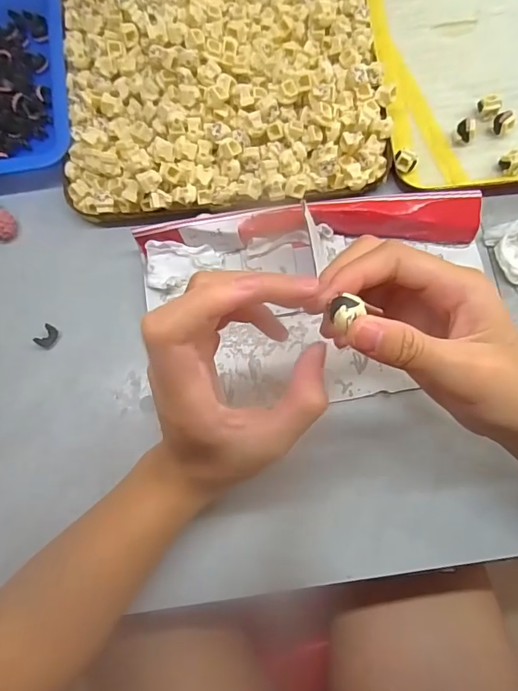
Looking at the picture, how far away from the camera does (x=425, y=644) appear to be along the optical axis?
15.54 inches

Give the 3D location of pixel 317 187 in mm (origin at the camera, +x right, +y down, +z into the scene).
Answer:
(41, -111, 318)

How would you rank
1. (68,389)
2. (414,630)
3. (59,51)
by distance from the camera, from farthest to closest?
(414,630) > (59,51) > (68,389)

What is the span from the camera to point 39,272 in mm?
334

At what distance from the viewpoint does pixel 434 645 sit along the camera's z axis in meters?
0.392

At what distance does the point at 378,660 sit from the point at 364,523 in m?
0.219

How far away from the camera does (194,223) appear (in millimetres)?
305

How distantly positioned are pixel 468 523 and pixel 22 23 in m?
0.502

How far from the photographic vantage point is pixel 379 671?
1.307 feet

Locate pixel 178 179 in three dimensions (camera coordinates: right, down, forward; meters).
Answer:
(-0.056, -0.117, 0.324)

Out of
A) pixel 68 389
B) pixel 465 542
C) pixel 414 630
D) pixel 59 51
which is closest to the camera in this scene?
pixel 465 542

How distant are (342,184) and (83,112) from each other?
7.70 inches

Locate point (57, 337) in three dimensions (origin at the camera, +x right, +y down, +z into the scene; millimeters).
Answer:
(-140, -5, 318)

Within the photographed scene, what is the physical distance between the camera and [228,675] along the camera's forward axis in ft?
1.310

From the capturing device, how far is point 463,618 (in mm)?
391

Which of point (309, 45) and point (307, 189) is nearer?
point (307, 189)

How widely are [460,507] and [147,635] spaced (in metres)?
0.288

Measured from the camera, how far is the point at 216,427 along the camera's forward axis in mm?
194

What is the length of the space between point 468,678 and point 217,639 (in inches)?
8.75

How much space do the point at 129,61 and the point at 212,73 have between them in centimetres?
6.8

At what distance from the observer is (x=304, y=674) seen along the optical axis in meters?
0.412

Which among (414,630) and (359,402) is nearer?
(359,402)

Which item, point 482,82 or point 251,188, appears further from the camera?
point 482,82
